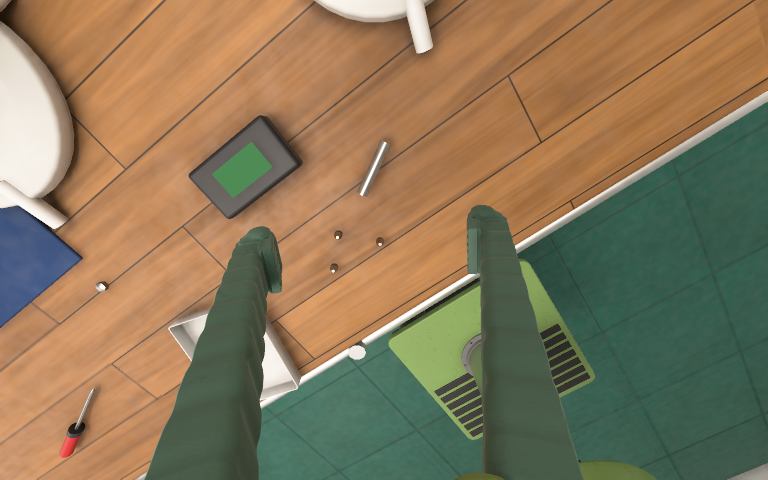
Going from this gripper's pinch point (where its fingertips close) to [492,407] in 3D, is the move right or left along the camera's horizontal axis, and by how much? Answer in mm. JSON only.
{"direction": "right", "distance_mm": 35}

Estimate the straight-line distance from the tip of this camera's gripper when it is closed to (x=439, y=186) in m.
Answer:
0.362

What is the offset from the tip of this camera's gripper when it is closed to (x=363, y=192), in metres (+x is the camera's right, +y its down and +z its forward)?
(-0.028, -0.086, 0.309)

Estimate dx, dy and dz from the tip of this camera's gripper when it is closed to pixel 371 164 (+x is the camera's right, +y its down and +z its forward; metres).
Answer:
(-0.013, -0.132, 0.296)

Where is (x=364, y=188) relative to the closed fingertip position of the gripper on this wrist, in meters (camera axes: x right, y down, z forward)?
(-0.026, -0.092, 0.307)

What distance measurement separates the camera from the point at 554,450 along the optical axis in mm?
61

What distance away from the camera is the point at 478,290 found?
0.942m

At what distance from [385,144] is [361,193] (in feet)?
0.309

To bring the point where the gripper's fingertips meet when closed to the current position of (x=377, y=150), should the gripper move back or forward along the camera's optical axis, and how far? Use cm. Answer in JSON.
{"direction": "forward", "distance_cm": 28.9}

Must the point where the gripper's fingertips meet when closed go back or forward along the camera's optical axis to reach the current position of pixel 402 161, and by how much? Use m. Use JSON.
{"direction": "forward", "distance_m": 0.313}

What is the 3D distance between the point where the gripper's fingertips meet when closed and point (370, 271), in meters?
0.391

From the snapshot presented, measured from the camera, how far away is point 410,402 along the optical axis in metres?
1.773

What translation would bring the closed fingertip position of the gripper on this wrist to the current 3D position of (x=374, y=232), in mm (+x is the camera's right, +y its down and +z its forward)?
(-10, -15, 357)

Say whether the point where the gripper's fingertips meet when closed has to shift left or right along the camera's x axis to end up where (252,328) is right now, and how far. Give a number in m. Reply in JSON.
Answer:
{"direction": "left", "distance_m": 0.045}

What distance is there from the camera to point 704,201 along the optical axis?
4.612ft

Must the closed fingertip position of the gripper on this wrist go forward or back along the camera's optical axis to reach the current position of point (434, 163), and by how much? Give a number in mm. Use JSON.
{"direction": "forward", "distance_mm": 315}

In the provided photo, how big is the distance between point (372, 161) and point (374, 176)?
0.026 metres

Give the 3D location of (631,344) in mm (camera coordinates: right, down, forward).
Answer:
(1368, 578, 1675)

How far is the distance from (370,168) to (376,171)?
1.2 cm

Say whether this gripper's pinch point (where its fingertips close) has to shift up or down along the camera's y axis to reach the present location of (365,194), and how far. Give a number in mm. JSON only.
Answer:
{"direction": "up", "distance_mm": 82}
